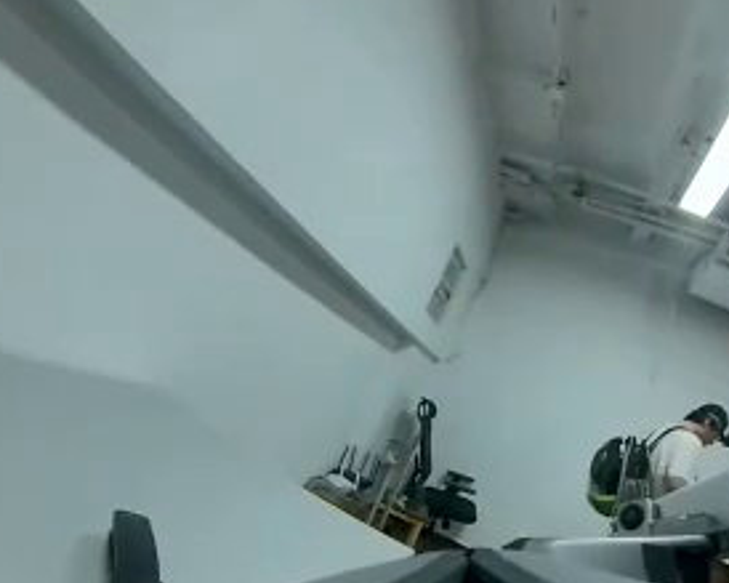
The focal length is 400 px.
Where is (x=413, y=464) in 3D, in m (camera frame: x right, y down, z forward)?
(0.284, 1.103, 2.401)

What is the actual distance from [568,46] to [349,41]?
1.201m

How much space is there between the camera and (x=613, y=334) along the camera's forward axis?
2.597 meters

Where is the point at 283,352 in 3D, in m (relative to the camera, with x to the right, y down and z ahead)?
(-0.332, 0.240, 1.643)

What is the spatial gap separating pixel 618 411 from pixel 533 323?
927mm

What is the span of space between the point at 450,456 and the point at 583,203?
6.782 feet

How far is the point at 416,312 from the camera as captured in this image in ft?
7.418

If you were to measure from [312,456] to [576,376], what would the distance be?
1918 millimetres

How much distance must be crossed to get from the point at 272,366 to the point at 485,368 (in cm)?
177.6

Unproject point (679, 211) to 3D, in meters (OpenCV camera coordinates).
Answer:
(2.008, -0.621, 2.135)

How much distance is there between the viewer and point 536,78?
1.968 meters

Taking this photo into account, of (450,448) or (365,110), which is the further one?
(450,448)

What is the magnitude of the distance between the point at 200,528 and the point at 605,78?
7.928 feet

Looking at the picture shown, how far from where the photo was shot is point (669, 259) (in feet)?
8.444

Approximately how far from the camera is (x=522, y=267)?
9.981ft

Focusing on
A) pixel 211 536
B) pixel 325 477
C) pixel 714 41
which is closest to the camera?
pixel 211 536

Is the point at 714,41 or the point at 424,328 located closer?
the point at 714,41

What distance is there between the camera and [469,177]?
2.346m

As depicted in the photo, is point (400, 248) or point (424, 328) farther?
point (424, 328)

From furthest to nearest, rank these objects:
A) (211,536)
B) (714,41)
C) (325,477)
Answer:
(325,477)
(714,41)
(211,536)

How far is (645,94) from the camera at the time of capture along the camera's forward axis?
5.556 ft

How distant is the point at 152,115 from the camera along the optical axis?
991 millimetres

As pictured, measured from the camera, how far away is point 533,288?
9.664 feet
